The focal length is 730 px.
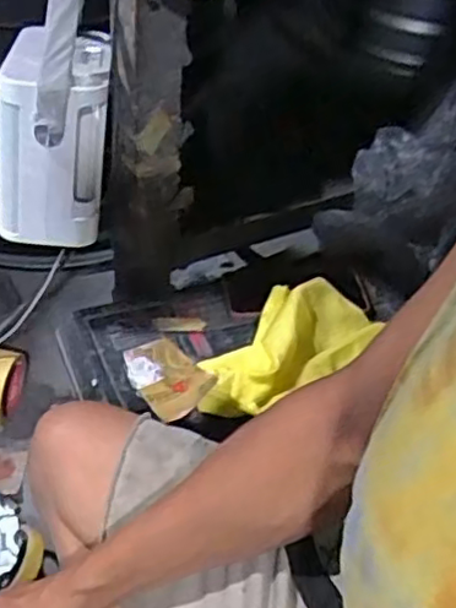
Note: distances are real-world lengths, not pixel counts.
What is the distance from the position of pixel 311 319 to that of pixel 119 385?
22.3 centimetres

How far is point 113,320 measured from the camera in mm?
801

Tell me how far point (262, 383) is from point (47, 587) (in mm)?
301

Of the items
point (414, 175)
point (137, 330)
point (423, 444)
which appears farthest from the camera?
point (414, 175)

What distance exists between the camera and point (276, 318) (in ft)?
2.616

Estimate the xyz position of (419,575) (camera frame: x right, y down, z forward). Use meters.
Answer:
(0.073, 0.106, 0.295)

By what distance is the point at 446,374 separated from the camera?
310 millimetres

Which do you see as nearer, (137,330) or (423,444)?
(423,444)

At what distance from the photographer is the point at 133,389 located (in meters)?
0.736

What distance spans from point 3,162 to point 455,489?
50.9cm

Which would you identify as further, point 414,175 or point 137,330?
point 414,175

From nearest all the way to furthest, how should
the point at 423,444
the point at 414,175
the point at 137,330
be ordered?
the point at 423,444 < the point at 137,330 < the point at 414,175

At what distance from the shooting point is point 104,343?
77.8cm

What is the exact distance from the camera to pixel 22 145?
0.647m

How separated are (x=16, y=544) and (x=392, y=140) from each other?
655mm

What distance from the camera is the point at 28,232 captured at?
68.6cm

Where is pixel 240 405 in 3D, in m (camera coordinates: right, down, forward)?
(0.011, 0.102, 0.742)

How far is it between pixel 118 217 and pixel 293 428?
38.5cm

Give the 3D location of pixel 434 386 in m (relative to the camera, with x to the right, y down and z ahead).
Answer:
(0.083, 0.034, 0.315)

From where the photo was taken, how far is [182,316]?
32.42 inches

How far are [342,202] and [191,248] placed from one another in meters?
0.204

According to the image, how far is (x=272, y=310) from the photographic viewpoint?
81.1cm
